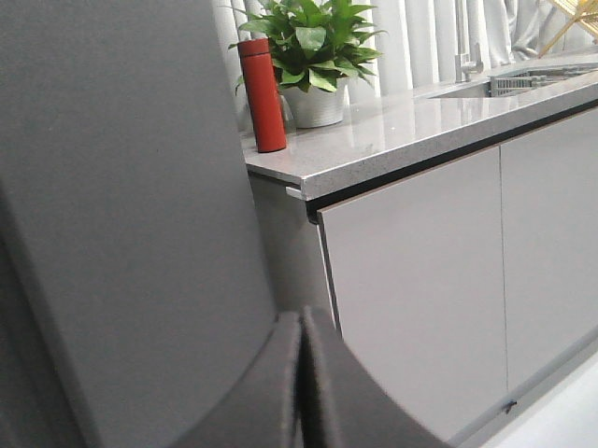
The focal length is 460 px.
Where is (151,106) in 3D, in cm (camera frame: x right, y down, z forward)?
(-19.6, -14.0, 59.7)

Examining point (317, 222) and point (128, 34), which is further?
point (317, 222)

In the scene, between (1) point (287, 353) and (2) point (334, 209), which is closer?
(1) point (287, 353)

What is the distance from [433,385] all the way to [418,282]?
274 mm

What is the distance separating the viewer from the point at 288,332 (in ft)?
0.322

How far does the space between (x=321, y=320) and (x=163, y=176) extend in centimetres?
55.2

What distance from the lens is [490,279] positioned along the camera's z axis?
112.3 centimetres

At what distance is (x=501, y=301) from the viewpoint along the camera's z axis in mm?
1171

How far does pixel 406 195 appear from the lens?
3.029ft

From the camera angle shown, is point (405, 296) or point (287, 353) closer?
point (287, 353)

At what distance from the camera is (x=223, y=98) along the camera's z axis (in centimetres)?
67.9

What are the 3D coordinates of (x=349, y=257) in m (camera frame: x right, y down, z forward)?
(0.091, 0.083, 0.880)

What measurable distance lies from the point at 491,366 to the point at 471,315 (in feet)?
0.621

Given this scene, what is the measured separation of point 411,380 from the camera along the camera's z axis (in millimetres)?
1033

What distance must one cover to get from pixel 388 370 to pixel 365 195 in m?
0.394

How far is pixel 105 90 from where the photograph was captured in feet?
1.838

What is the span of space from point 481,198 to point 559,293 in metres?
0.487

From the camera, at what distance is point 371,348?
948mm

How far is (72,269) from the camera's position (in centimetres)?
55.0

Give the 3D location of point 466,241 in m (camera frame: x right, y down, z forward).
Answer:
(0.374, 0.061, 1.047)

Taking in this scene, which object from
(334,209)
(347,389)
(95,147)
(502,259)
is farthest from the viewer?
(502,259)

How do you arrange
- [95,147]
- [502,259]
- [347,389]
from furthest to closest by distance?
[502,259] > [95,147] > [347,389]

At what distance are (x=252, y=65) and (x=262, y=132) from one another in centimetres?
14.2
